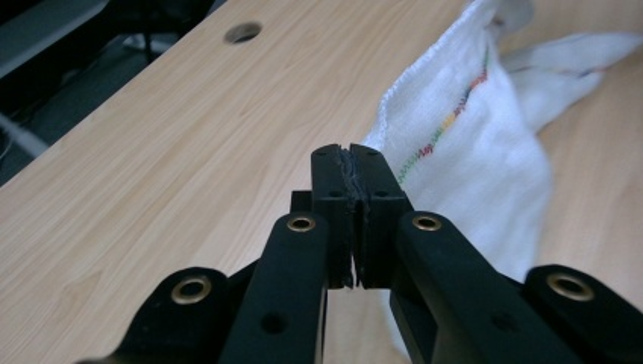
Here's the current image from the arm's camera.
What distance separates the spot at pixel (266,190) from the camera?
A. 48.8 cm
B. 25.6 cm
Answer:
B
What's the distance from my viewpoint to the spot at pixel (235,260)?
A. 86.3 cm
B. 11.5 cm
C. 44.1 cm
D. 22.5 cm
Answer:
D
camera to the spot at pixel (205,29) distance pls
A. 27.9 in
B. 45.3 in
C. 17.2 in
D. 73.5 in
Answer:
C
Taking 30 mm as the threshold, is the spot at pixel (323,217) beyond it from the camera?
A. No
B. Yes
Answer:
B
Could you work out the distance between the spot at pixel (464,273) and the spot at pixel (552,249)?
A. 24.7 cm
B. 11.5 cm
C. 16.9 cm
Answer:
C
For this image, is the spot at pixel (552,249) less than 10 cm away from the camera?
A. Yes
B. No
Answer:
B
